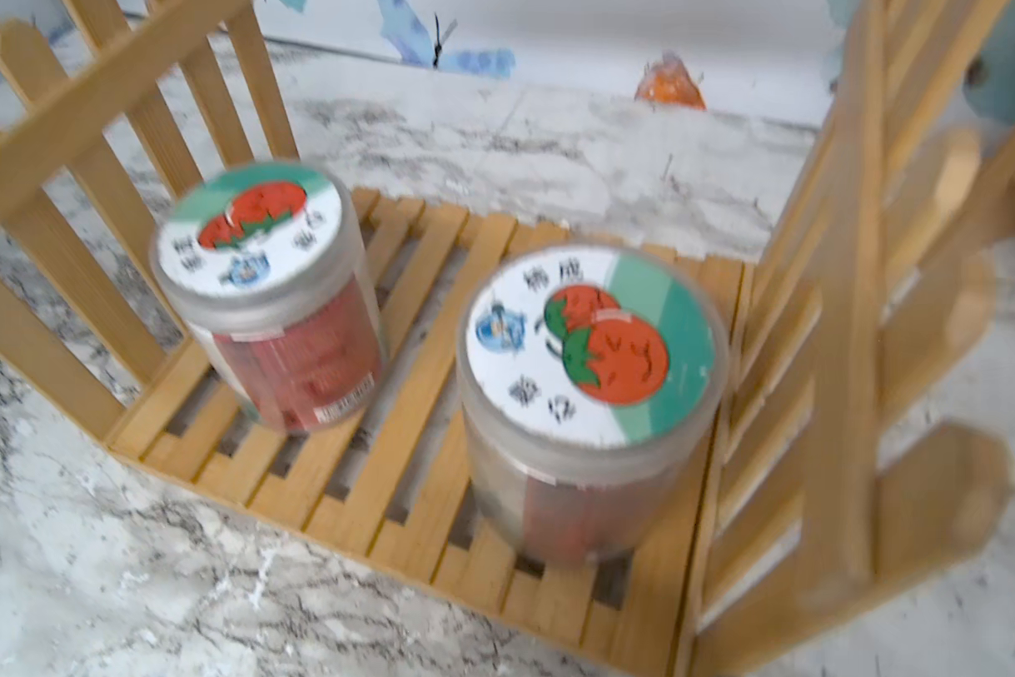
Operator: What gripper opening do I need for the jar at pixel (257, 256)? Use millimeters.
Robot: 74 mm.
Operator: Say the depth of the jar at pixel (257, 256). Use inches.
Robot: 8.4 in.
